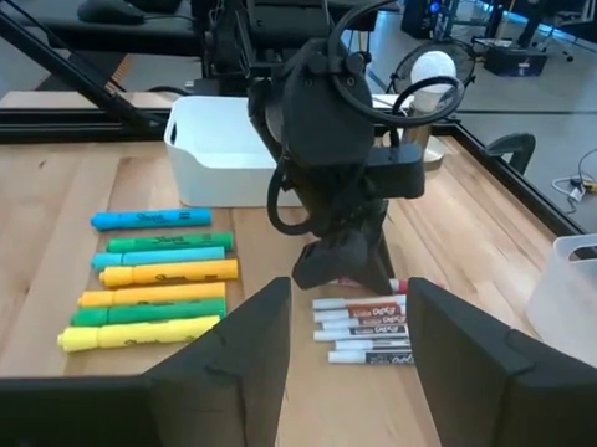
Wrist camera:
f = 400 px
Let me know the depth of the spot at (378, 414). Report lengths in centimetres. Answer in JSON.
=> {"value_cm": 29.3}
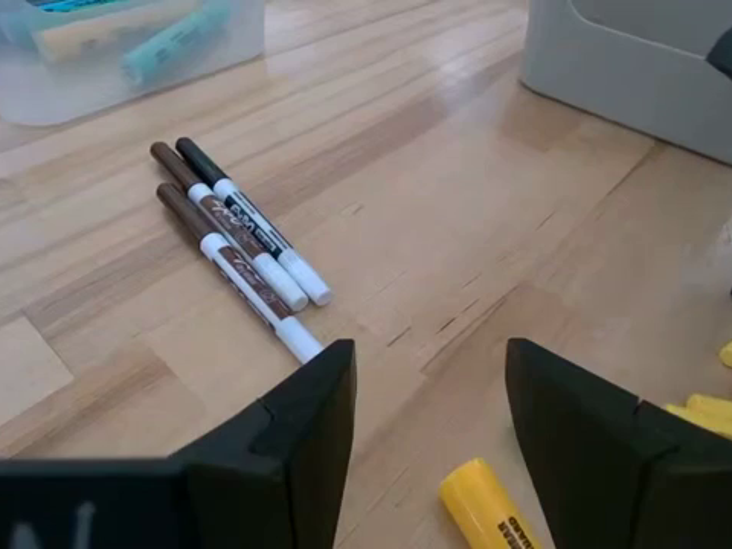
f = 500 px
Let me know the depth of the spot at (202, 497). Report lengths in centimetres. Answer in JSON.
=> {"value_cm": 3.9}
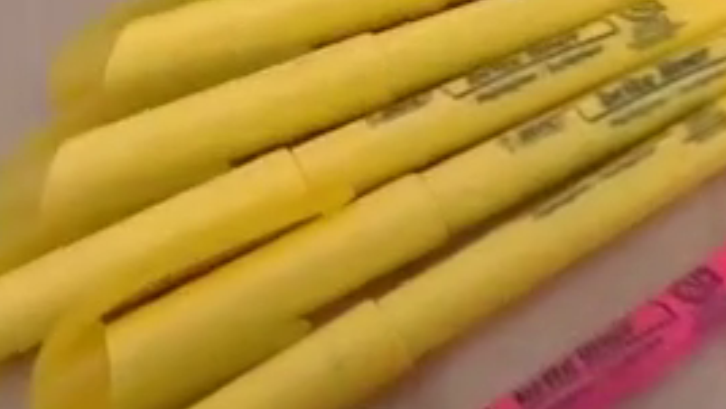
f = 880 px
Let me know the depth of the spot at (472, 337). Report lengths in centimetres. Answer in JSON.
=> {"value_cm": 12.4}
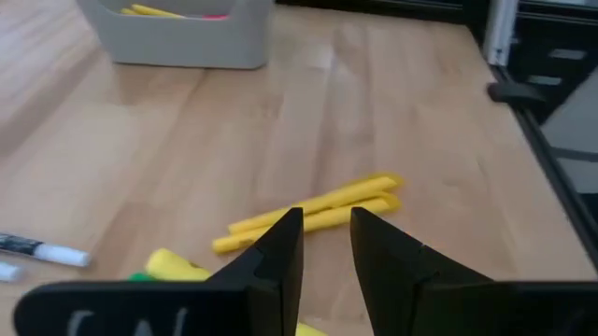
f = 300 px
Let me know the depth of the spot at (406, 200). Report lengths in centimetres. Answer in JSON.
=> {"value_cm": 24.0}
